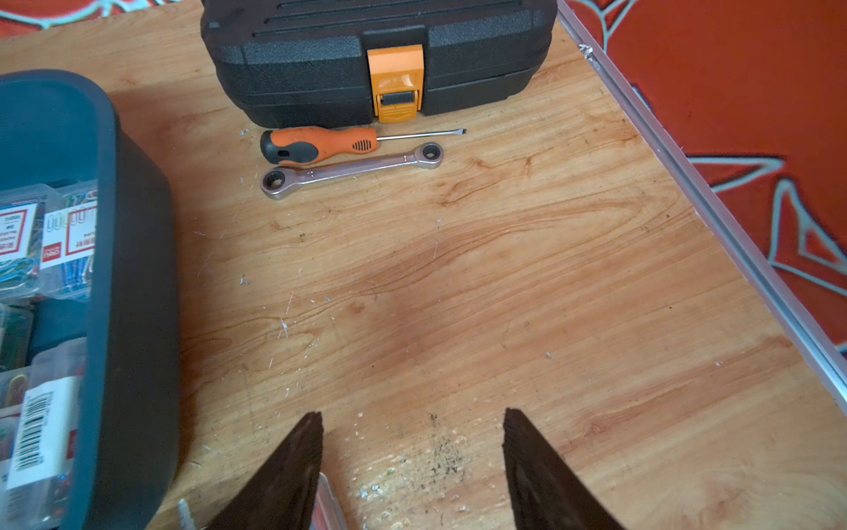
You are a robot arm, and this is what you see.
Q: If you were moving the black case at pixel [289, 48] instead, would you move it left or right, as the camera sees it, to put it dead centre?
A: right
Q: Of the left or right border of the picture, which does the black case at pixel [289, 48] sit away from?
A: right
